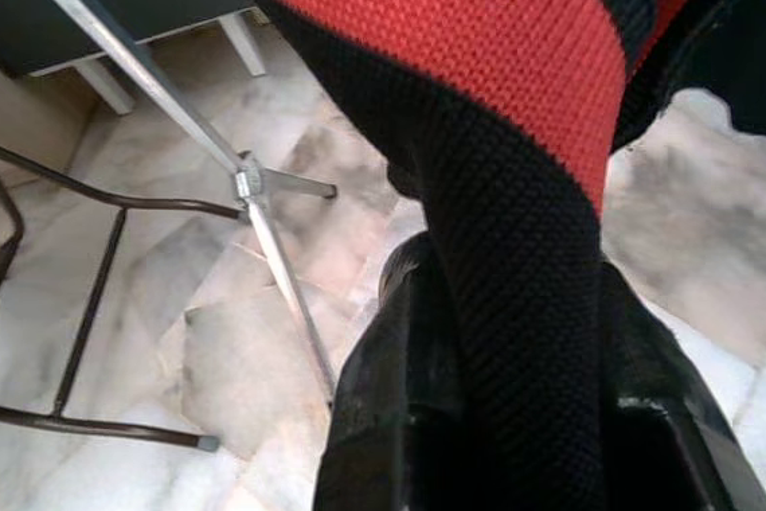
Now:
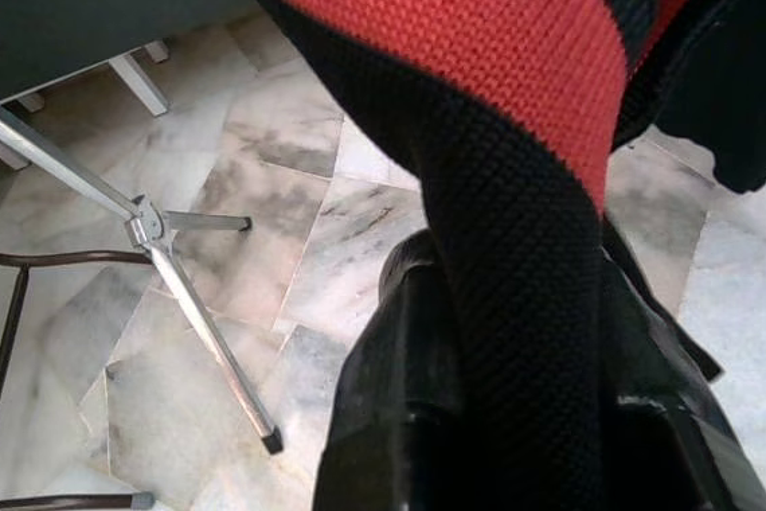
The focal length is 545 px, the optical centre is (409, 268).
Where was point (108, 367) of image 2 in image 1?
[187, 312]
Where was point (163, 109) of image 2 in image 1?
[262, 70]
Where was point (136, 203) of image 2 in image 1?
[241, 157]
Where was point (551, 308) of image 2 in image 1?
on the gripper
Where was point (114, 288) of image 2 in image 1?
[200, 238]
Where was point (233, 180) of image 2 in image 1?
[322, 147]
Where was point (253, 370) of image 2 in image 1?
[325, 335]
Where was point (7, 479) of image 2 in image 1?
[89, 401]
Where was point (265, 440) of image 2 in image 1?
[329, 405]
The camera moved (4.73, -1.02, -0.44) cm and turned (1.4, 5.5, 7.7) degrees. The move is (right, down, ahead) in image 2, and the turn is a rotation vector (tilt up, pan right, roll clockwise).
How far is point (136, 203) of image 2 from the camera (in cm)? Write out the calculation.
Match in image 1: (241, 157)
Lens distortion: small
With the camera's turn undone = (241, 157) rotated by (-1.4, -5.5, -7.7) degrees = (170, 195)
Shift in x = 170 - 136 = 34 px
Pixels from centre = 170 - 409 = -239 px
Depth = (focal length × move right - pixels from centre × move ahead) / shift = (545 × 4.73 - (-239) × (-0.44)) / 34 = (2577.85 - 105.16) / 34 = 2472.69 / 34 = 72.7 cm
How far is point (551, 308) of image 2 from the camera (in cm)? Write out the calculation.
Match in image 1: it moves with the camera, so can't triangulate
Estimated depth ≈ 5.6 cm
